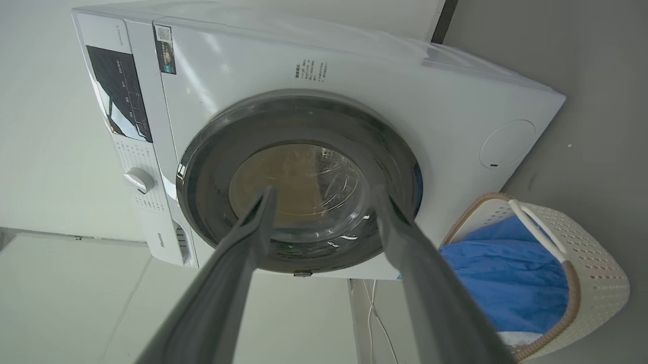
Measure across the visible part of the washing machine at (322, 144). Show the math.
Physical size ≈ 81.8 cm
Edge pixels: (107, 127), (521, 160)
Size in the image = √((521 − 107)² + (160 − 127)²) = 415 px
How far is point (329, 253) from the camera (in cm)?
63.6
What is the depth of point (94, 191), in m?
1.048
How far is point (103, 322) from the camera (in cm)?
85.8
